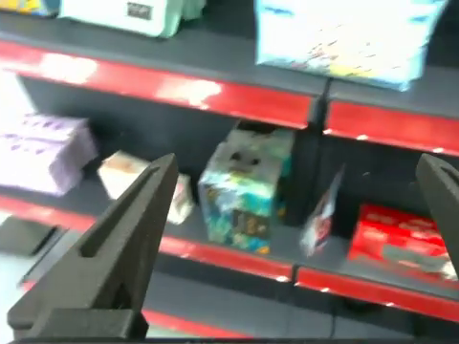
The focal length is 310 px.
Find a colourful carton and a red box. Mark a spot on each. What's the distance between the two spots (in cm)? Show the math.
Colourful carton: at (243, 186), depth ≈ 55.2 cm
Red box: at (405, 238), depth ≈ 59.6 cm
Offset in the image plane ≈ 32.0 cm
Depth offset = 59.6 − 55.2 = 4.4 cm
Total distance = √(offset in the image plane² + depth offset²) = √(32.0² + 4.4²) = 32.3 cm
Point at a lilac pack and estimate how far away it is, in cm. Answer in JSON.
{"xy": [32, 152], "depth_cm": 76.5}
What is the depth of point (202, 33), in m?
0.49
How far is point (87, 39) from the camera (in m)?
0.45
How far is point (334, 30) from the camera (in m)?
0.37
